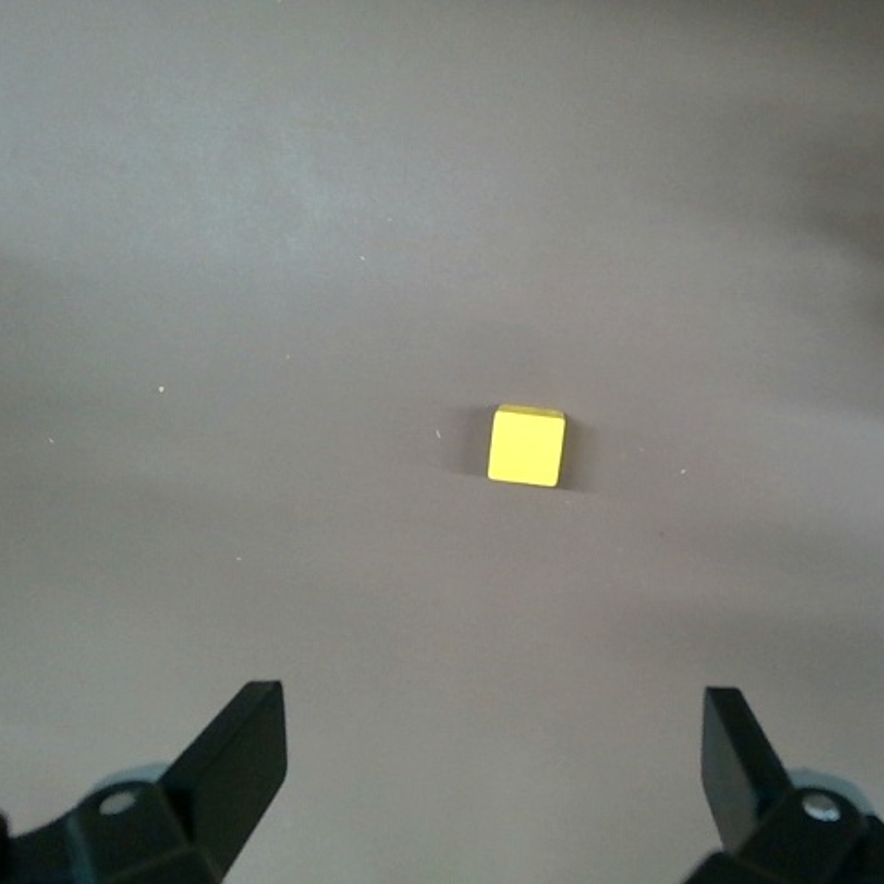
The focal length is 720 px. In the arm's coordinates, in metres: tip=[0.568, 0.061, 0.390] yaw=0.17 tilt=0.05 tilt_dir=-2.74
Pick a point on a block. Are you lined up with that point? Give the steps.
Block: pixel (527, 446)
Going straight down, the gripper lands at: (549, 467)
Error right in the image ≈ -0.016 m
Error up in the image ≈ 0.016 m
Image right, in the arm's axes = (cos(yaw), sin(yaw)) = (cos(0.17), sin(0.17)) = (0.986, 0.169)
Image up, in the arm's axes = (-sin(yaw), cos(yaw)) = (-0.169, 0.986)
Move = error right × image right + error up × image up = -0.016 × (0.986, 0.169) + 0.016 × (-0.169, 0.986) = (-0.018, 0.013) m
Target = tip + move = (0.568, 0.061) + (-0.018, 0.013) = (0.550, 0.074) m
Length of the move = √((-0.018)² + 0.013²) = 0.022 m
Lined up (within 0.02 m)? 0.022 ≥ 0.02, so no
